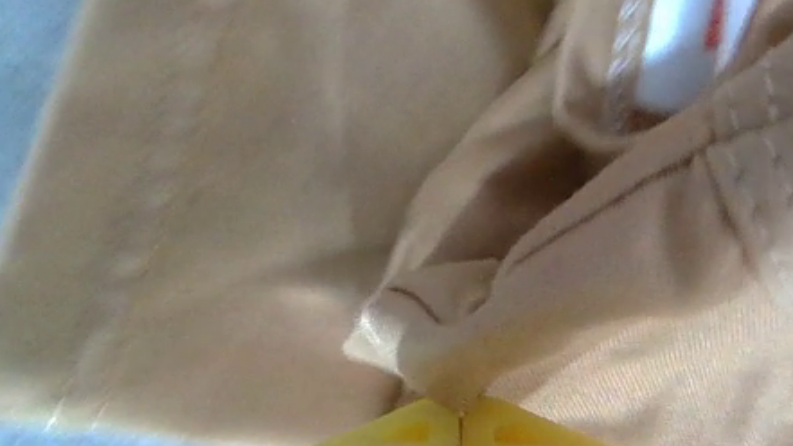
<question>If air were blown at the white care label @ (707, 11) from the outside inward toward the photo's middle, which way would the white care label @ (707, 11) be pushed, right or left?</question>
<answer>Left</answer>
<question>If the photo were mistakenly rotated 180 degrees and then flipped top-to-bottom, which side of centre would the white care label @ (707, 11) be on, right or left?</question>
<answer>Left</answer>
